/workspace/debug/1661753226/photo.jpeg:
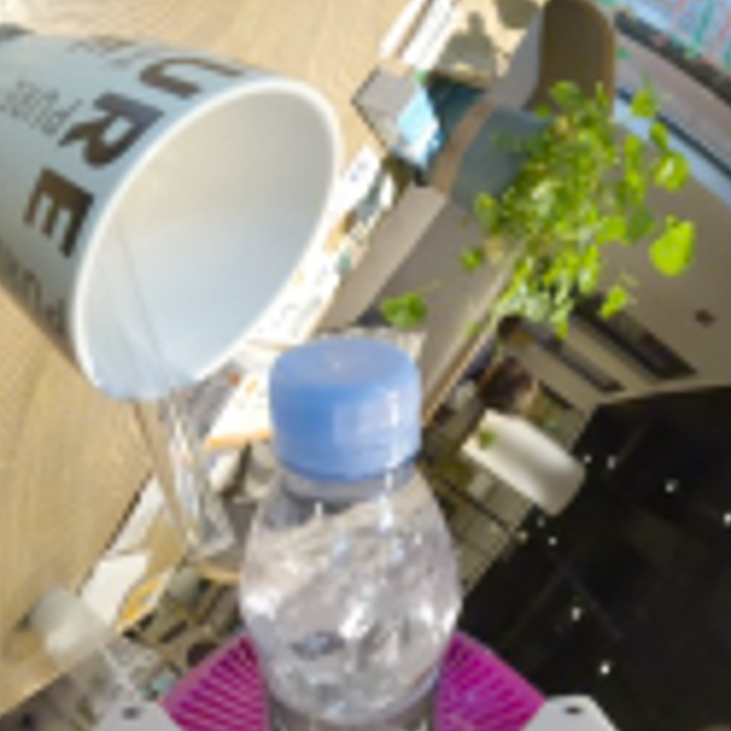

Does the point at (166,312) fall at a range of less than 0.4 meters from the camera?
Yes.

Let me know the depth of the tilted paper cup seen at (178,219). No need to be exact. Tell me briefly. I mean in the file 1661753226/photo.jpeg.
Roughly 0.15 meters from the viewpoint.

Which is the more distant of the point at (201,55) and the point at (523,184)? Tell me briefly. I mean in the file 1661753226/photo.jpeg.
The point at (523,184) is the more distant one.

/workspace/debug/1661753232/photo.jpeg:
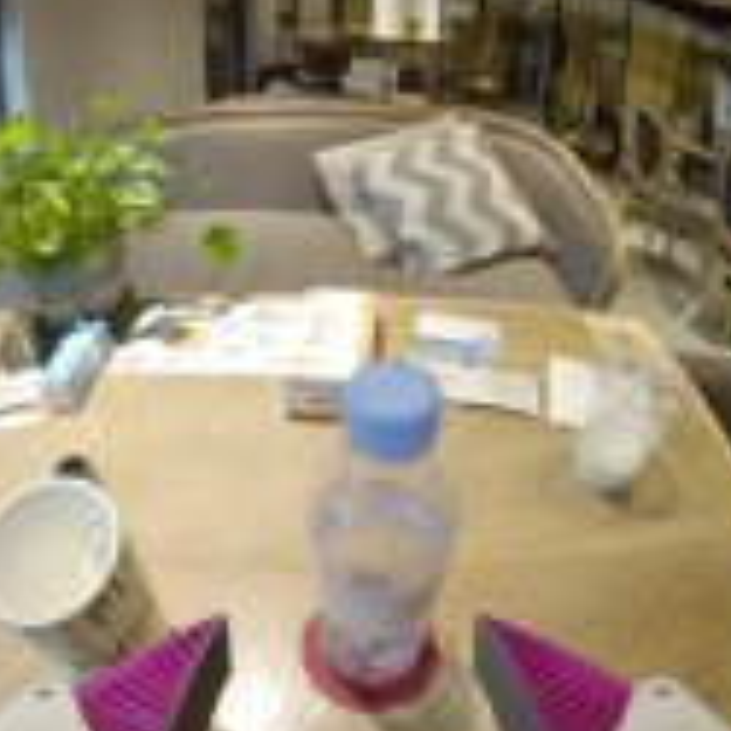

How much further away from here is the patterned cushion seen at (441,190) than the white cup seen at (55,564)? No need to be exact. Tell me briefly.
About 0.98 meters.

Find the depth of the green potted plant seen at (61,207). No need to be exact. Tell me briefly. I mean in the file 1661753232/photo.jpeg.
Approximately 0.45 meters.

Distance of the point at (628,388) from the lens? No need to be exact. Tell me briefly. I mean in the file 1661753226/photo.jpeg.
I'd estimate 4.84 meters.

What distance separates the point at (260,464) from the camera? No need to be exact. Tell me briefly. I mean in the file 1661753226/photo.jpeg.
Its depth is about 1.28 meters.

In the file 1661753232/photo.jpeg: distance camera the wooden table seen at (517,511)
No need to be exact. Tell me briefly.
0.40 meters.

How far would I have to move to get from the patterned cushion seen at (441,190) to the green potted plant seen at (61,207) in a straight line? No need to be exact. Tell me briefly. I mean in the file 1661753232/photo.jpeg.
They're about 0.96 meters apart.

